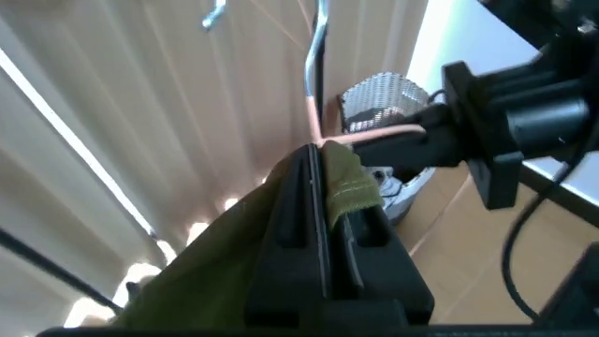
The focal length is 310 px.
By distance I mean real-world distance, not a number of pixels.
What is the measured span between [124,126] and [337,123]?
0.769m

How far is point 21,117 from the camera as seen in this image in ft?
2.027

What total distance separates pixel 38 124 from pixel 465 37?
1493 millimetres

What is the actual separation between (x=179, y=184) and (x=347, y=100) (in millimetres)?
669

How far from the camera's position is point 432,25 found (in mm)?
1200

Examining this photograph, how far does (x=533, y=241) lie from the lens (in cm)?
117.8

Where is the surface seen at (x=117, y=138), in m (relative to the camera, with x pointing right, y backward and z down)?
(-0.453, -0.763, -0.080)

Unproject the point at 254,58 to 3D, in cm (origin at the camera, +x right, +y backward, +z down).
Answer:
(-11.9, -83.8, -30.7)

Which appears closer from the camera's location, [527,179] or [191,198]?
[191,198]

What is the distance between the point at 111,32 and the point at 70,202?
1.549 feet

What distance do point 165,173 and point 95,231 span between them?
0.271m

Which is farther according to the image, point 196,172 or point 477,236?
point 477,236

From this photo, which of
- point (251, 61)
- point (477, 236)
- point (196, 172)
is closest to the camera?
point (251, 61)

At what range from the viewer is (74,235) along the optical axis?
870 mm

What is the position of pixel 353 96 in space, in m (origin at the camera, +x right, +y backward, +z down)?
(0.211, -1.147, -0.275)

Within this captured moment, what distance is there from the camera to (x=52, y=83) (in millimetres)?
608

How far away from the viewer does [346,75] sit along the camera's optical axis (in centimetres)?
108.7

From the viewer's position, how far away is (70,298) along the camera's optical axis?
0.996 metres

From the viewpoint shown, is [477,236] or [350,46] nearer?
[350,46]

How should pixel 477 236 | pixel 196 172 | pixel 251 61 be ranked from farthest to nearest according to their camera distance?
pixel 477 236 → pixel 196 172 → pixel 251 61

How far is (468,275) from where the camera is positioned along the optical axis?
1.112m

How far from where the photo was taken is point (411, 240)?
1207 millimetres

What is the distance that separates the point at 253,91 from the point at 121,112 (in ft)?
1.170
